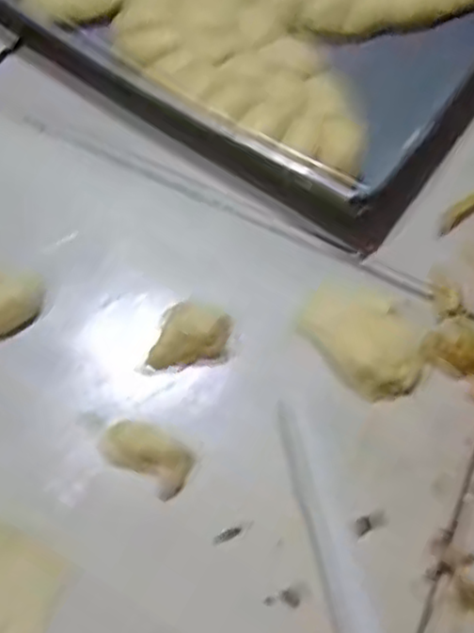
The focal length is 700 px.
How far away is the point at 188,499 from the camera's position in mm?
448

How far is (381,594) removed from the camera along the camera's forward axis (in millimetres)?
428

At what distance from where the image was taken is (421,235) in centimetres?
54.1

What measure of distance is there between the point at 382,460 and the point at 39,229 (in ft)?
1.05

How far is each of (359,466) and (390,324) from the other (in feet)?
0.34

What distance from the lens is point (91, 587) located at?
430 millimetres

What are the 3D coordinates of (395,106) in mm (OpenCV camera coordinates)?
(134, -178, 570)

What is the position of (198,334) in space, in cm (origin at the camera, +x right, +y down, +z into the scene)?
(-2.6, 1.2, 48.7)

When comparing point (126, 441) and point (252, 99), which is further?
point (252, 99)

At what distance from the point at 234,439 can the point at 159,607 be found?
0.10 m

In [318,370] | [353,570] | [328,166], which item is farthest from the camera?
[328,166]

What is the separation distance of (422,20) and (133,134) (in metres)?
0.30

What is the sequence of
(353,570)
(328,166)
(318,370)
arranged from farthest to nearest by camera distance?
(328,166)
(318,370)
(353,570)

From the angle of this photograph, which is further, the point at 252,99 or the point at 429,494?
the point at 252,99

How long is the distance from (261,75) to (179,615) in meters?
0.41

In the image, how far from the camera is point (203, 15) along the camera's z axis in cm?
61.3

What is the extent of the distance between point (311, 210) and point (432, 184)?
0.374 ft

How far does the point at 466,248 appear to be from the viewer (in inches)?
21.10

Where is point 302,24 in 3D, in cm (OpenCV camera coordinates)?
(6.0, -27.1, 62.2)

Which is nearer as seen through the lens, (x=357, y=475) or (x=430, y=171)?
(x=357, y=475)

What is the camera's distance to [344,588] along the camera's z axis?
1.413ft

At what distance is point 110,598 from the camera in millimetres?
428

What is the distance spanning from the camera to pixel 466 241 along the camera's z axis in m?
0.54
